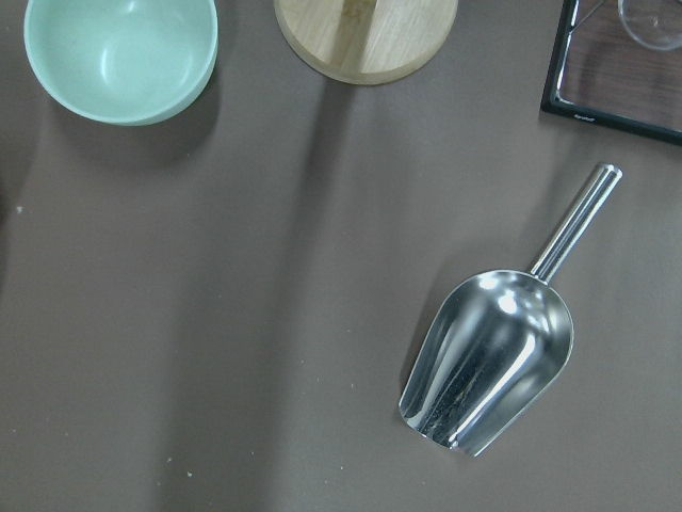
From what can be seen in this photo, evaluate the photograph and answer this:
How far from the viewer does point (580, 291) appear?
396mm

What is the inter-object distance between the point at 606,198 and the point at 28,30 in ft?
1.485

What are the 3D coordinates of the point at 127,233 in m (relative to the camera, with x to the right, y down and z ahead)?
(-0.171, -0.017, 0.392)

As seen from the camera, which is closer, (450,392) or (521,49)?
(450,392)

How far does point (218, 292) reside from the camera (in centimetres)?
39.1

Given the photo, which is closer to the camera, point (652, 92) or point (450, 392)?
point (450, 392)

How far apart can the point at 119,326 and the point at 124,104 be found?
174 millimetres

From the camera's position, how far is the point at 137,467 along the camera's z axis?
382mm

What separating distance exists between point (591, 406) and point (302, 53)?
0.365 m

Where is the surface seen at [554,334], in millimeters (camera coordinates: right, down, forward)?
(156, 59, 363)

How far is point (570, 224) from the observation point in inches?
14.37

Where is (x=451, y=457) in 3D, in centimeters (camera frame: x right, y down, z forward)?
(8.6, 15.9, 38.7)

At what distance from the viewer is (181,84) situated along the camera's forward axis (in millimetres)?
385

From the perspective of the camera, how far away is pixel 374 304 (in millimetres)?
393

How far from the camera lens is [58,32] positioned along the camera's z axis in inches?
14.31

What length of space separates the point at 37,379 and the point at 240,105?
269 millimetres

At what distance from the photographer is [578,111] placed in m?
0.401

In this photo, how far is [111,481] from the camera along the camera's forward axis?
381 mm

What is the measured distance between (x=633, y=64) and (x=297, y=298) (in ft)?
1.100

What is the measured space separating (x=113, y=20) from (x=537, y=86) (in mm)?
345
